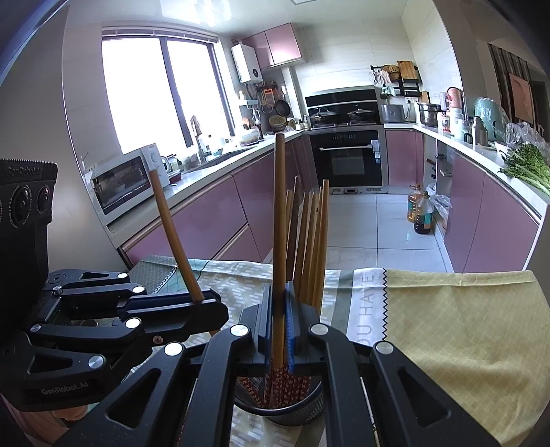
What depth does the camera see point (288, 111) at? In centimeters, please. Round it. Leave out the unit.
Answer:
240
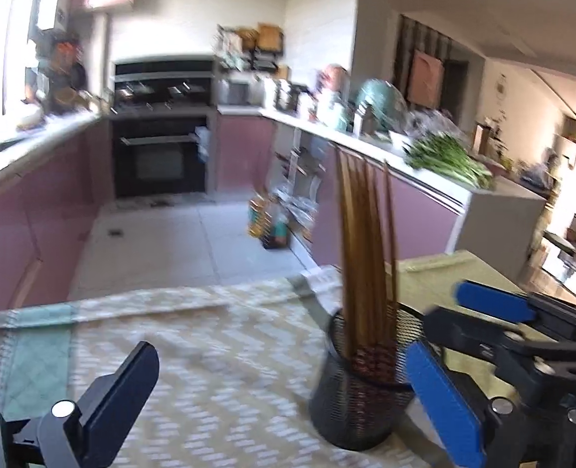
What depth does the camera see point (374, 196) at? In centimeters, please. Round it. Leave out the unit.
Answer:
23
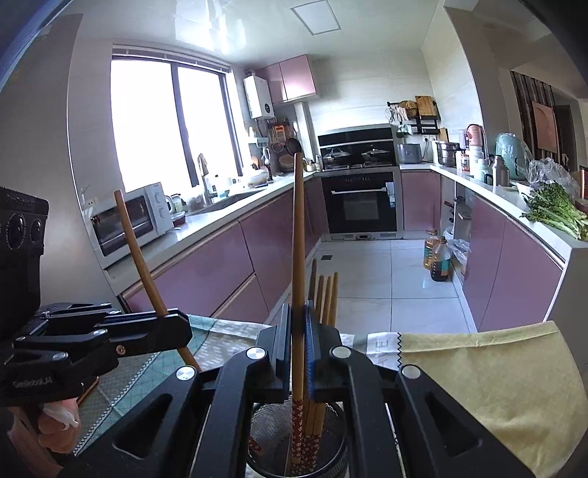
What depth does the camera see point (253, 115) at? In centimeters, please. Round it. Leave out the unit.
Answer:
207
